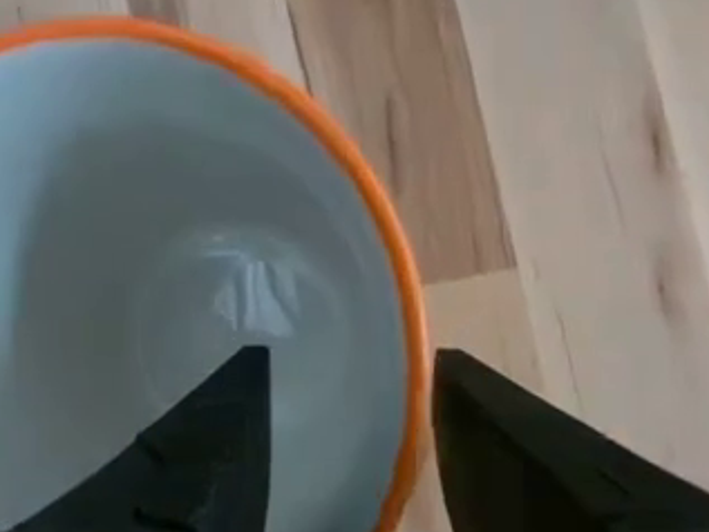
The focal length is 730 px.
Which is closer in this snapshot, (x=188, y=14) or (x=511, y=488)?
(x=511, y=488)

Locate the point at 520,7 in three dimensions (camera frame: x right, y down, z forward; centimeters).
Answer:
(4.3, -6.8, 19.5)

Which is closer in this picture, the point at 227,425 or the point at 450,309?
the point at 227,425

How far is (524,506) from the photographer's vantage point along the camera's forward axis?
0.250ft

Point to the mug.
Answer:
[95, 302]

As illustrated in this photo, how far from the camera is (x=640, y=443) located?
185mm

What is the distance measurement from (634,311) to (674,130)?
0.047 meters

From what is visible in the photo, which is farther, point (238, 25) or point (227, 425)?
point (238, 25)

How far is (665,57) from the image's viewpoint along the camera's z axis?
0.630 ft

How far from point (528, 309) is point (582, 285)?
15 millimetres

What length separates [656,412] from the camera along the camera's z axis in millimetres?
186

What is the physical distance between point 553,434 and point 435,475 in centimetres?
11.3

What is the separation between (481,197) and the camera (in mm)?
192

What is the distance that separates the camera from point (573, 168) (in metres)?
0.191

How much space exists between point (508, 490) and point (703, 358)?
12.7 cm

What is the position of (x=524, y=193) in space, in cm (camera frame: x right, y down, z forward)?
(4.3, -1.9, 19.1)

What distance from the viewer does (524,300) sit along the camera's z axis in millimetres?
189

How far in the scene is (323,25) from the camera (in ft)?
0.646
